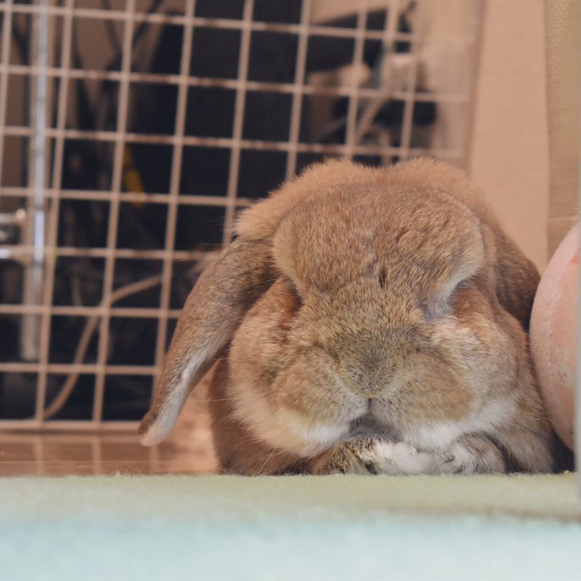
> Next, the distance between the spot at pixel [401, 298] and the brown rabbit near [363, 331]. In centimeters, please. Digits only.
2.1
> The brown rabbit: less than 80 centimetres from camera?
yes
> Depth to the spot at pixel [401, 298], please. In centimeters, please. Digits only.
60.0
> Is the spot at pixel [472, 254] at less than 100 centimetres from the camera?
yes
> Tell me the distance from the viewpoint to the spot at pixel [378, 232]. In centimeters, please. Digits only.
61.7
